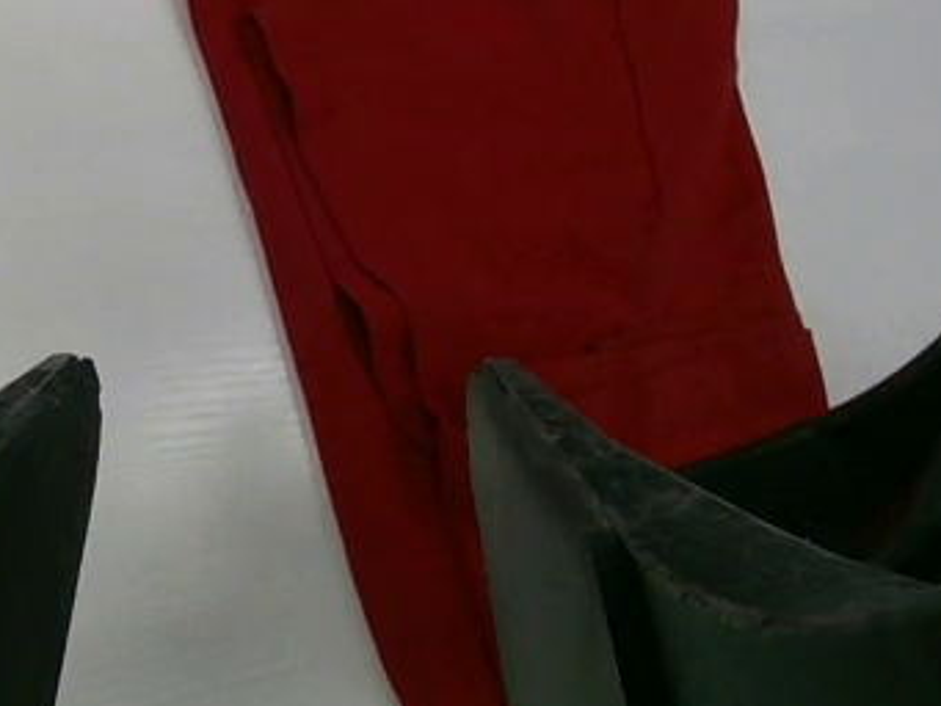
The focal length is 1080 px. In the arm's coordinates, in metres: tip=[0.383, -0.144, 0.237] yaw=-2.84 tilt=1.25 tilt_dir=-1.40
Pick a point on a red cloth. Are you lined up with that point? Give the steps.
Red cloth: pixel (476, 86)
Where the gripper would land if lowered vertically: (60, 524)
Gap right in the picture ~ 0.150 m
Gap up in the picture ~ 0.176 m
Picture right, in the arm's axes = (cos(yaw), sin(yaw)) = (cos(-2.84), sin(-2.84)) = (-0.955, -0.297)
Picture up, in the arm's axes = (-sin(yaw), cos(yaw)) = (0.297, -0.955)
Move = gap right * picture right + gap up * picture up = 0.150 * (-0.955, -0.297) + 0.176 * (0.297, -0.955) = (-0.091, -0.213) m
Target = tip + move = (0.383, -0.144) + (-0.091, -0.213) = (0.292, -0.357) m
Length of the move = sqrt((-0.091)**2 + (-0.213)**2) = 0.232 m
Lined up (within 0.02 m)? 0.232 >= 0.02, so no
